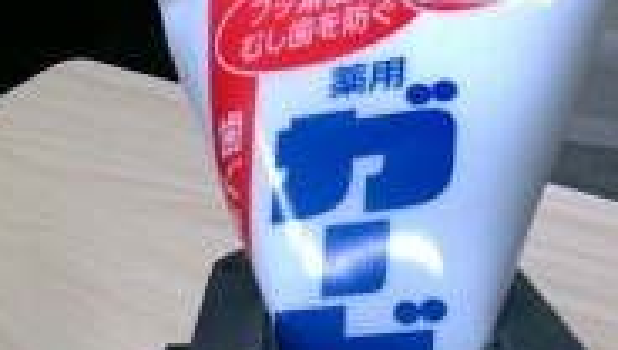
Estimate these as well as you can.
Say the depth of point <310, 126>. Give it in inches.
3.1 in

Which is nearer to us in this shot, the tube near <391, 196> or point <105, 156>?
The tube near <391, 196>

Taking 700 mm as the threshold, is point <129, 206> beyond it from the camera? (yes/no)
No

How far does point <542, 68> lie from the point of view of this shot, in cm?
7.6 cm

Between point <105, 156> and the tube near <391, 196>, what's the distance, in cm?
42.7 cm

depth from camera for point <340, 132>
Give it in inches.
3.1 in

